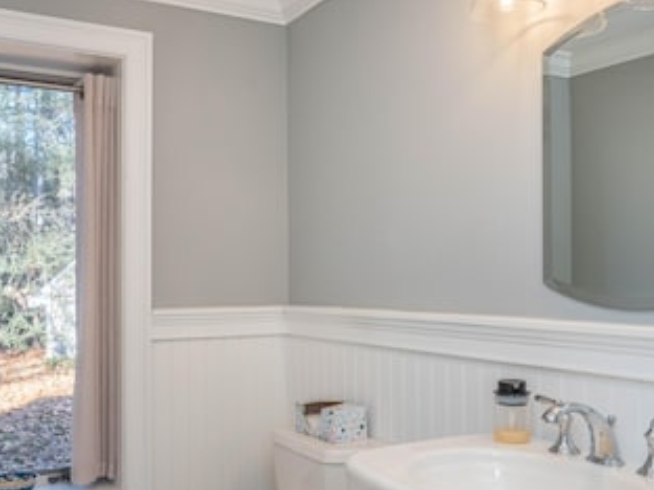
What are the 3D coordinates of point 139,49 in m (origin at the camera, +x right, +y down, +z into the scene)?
(-0.65, -0.68, 2.52)

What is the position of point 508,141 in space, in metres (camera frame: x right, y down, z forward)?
(0.44, -0.25, 1.75)

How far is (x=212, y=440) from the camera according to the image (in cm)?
257

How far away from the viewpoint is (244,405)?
2642 mm

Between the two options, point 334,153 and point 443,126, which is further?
point 334,153

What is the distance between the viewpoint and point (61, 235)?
8.59ft

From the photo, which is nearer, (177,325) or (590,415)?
(590,415)

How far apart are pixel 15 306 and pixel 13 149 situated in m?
0.56

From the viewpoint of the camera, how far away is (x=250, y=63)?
2740mm

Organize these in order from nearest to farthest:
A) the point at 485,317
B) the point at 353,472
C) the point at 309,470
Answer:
the point at 353,472 → the point at 485,317 → the point at 309,470

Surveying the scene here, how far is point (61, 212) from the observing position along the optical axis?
8.60 ft

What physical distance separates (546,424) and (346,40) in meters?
1.41

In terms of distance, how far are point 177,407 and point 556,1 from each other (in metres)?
1.77

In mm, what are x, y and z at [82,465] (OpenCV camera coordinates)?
(-863, 784, 2503)

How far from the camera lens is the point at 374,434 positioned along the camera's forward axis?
2169 mm

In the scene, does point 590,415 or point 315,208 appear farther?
point 315,208

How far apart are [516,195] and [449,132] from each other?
303 millimetres

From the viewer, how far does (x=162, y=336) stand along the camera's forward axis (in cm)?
251

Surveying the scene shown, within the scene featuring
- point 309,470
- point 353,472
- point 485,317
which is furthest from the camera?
point 309,470

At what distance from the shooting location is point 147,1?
2.55m

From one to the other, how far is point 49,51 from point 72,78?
0.20 meters

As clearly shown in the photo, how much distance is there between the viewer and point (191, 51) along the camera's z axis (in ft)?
8.63

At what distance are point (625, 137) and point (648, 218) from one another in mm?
181
